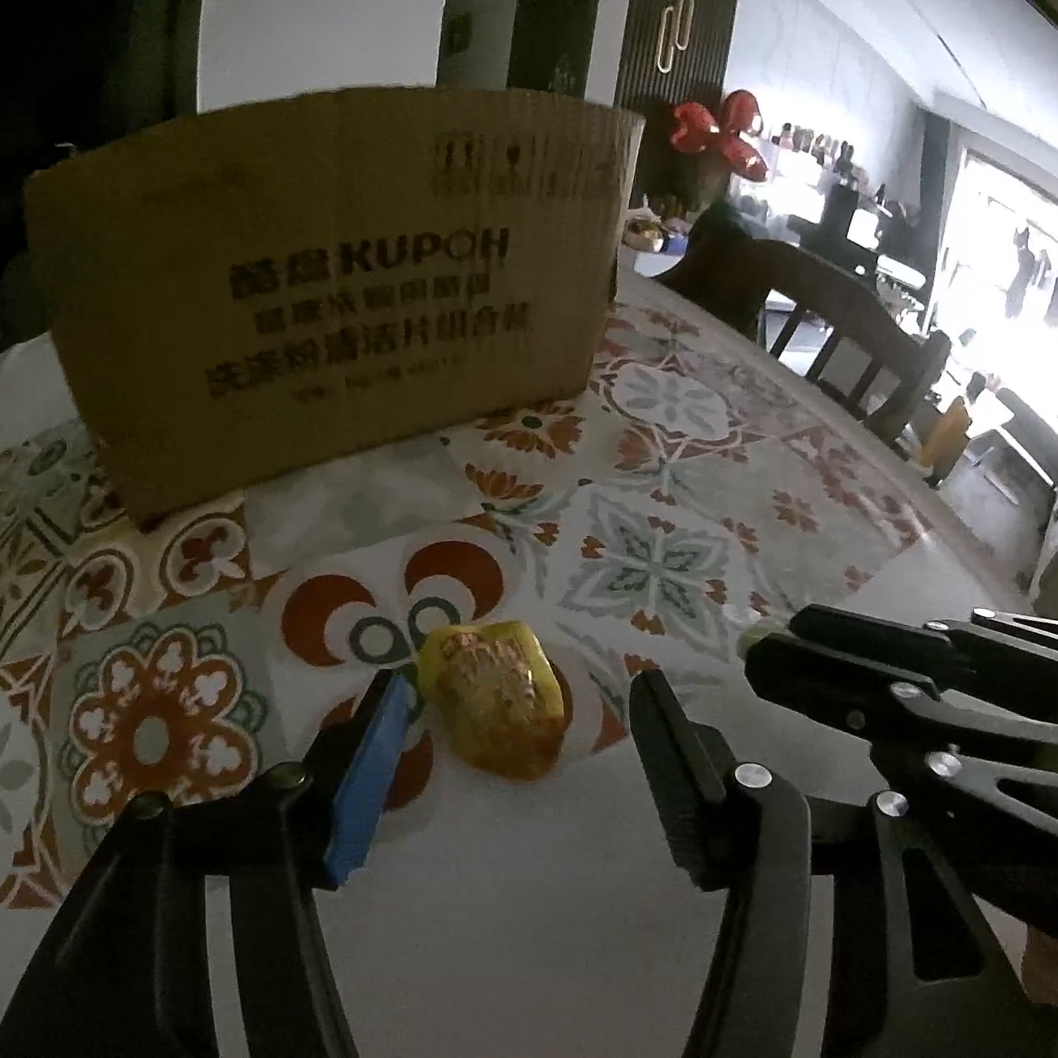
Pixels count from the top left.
Question: The yellow snack packet: how long? Reply in plain English.
Answer: Along its longest axis, the yellow snack packet measures 4.6 cm.

Question: Find the true width of the yellow snack packet. Reply in plain English.
Answer: In reality, the yellow snack packet is 3.1 cm wide.

Question: distance from camera to the brown cardboard box? Reply in plain English.
Answer: The camera's distance to the brown cardboard box comes out to 13.2 cm.

